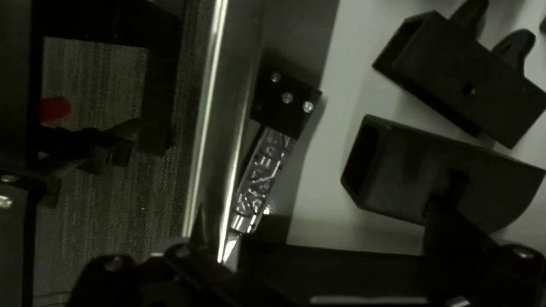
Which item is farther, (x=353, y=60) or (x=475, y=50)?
(x=353, y=60)

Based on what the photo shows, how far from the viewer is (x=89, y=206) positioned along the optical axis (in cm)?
106.4

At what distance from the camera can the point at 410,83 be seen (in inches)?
7.75

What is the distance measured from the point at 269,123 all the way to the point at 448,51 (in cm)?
9.4

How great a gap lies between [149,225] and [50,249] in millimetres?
308

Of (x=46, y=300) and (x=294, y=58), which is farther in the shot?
(x=46, y=300)

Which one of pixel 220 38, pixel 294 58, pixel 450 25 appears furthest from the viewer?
pixel 294 58

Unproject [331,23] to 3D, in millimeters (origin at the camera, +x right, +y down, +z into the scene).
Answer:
(32, -71, 215)

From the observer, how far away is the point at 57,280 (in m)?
1.126

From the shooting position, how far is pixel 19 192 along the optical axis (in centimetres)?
18.6

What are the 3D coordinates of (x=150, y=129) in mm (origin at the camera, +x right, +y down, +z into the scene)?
(-317, -62, 986)

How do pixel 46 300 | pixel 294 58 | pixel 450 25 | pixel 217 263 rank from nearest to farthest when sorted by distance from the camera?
pixel 217 263
pixel 450 25
pixel 294 58
pixel 46 300

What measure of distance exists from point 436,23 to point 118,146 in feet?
0.753

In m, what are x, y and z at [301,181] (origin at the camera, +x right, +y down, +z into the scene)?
(0.017, 0.017, 0.236)

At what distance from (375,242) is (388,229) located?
0.039 feet

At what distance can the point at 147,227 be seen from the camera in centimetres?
108.8

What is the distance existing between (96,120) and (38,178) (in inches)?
34.15

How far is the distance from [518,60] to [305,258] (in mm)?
156

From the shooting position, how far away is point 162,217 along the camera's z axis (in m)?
1.082

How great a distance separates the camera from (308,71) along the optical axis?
221mm

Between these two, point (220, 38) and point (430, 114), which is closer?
point (220, 38)

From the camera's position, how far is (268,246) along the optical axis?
221 mm

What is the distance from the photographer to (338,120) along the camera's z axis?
22.9cm
